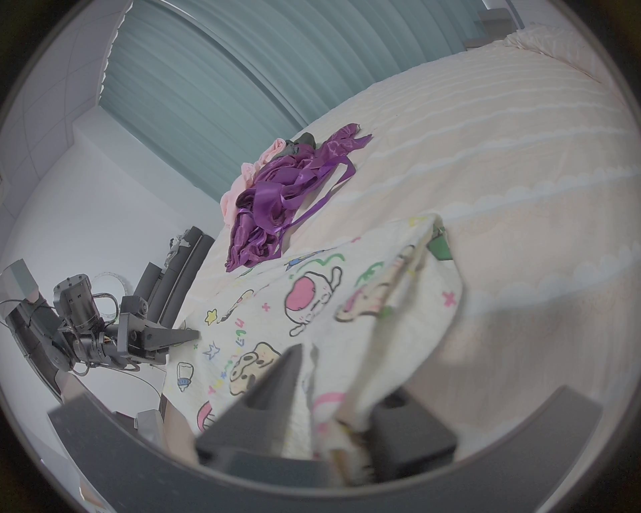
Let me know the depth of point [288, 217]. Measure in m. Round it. approximately 0.29 meters
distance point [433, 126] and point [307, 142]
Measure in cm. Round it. approximately 34 centimeters
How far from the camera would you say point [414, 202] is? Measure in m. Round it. approximately 0.15 meters
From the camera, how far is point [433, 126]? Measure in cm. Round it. approximately 19 centimeters
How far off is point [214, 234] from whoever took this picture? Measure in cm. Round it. approximately 197 centimeters
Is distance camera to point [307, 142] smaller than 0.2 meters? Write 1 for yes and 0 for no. 0
